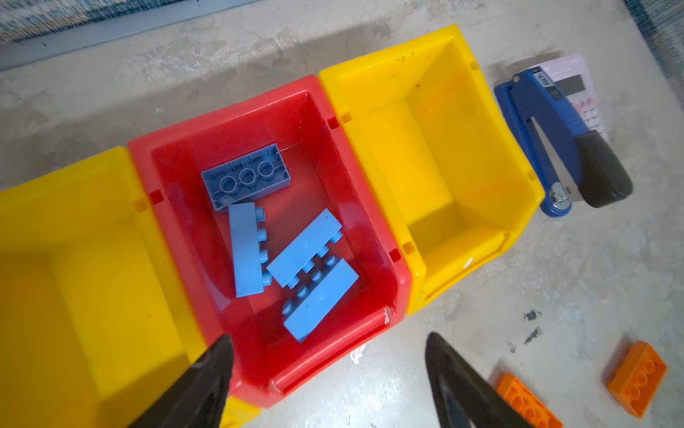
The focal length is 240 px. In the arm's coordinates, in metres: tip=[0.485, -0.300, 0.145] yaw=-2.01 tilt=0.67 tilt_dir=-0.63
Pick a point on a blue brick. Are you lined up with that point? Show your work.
Blue brick: at (255, 174)
Where the gripper would land if lowered straight down: (309, 302)
Offset right in the picture ≈ -0.043 m
Offset up in the picture ≈ 0.092 m
Picture right, in the arm's axes = (cos(yaw), sin(yaw)) = (cos(-2.01), sin(-2.01)) = (-0.425, -0.905)
Picture up, in the arm's axes = (-sin(yaw), cos(yaw)) = (0.905, -0.425)
Move = offset right × picture right + offset up × picture up = -0.043 × (-0.425, -0.905) + 0.092 × (0.905, -0.425) = (0.102, 0.000) m
New position = tip + move = (0.485, -0.300) + (0.102, 0.000) = (0.587, -0.300) m
Distance to move = √(0.102² + 0.000²) = 0.102 m
Lined up (within 0.02 m)? 0.102 ≥ 0.02, so no
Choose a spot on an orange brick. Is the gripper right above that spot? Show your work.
Orange brick: at (511, 390)
Where the gripper would land if lowered straight down: (309, 302)
Offset right in the picture ≈ 0.195 m
Offset up in the picture ≈ -0.085 m
Picture right, in the arm's axes = (cos(yaw), sin(yaw)) = (cos(-2.01), sin(-2.01)) = (-0.425, -0.905)
Picture up, in the arm's axes = (-sin(yaw), cos(yaw)) = (0.905, -0.425)
Move = offset right × picture right + offset up × picture up = 0.195 × (-0.425, -0.905) + (-0.085) × (0.905, -0.425) = (-0.160, -0.140) m
New position = tip + move = (0.485, -0.300) + (-0.160, -0.140) = (0.325, -0.440) m
Distance to move = √((-0.160)² + (-0.140)²) = 0.213 m
Lined up (within 0.02 m)? 0.213 ≥ 0.02, so no
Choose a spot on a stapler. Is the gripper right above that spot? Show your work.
Stapler: at (580, 171)
Where the gripper would land if lowered straight down: (309, 302)
Offset right in the picture ≈ 0.258 m
Offset up in the picture ≈ 0.104 m
Picture right, in the arm's axes = (cos(yaw), sin(yaw)) = (cos(-2.01), sin(-2.01)) = (-0.425, -0.905)
Picture up, in the arm's axes = (-sin(yaw), cos(yaw)) = (0.905, -0.425)
Move = offset right × picture right + offset up × picture up = 0.258 × (-0.425, -0.905) + 0.104 × (0.905, -0.425) = (-0.016, -0.278) m
New position = tip + move = (0.485, -0.300) + (-0.016, -0.278) = (0.469, -0.578) m
Distance to move = √((-0.016)² + (-0.278)²) = 0.278 m
Lined up (within 0.02 m)? 0.278 ≥ 0.02, so no
